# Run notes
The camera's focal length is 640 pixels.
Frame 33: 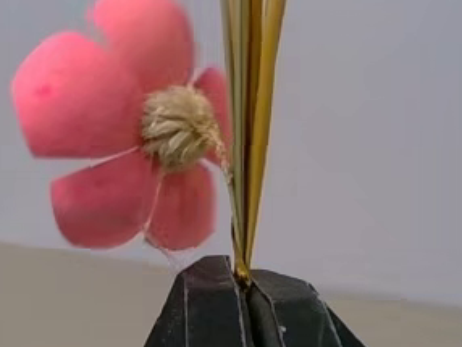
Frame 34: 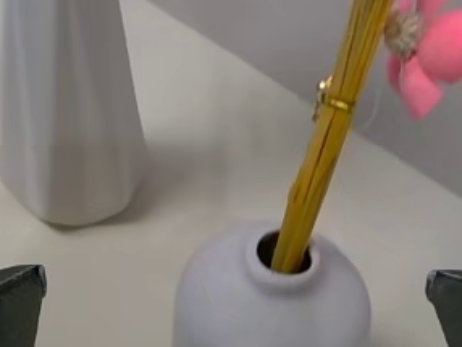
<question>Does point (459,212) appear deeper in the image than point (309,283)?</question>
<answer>Yes</answer>
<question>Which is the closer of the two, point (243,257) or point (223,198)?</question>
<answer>Point (243,257)</answer>
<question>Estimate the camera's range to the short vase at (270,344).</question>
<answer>0.202 meters</answer>
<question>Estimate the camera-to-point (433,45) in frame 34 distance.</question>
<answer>0.184 meters</answer>
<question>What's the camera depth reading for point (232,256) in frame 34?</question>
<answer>0.220 meters</answer>
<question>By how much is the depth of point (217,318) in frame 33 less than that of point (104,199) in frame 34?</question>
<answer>0.252 meters</answer>
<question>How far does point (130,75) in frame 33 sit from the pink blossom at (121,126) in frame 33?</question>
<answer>0.009 meters</answer>
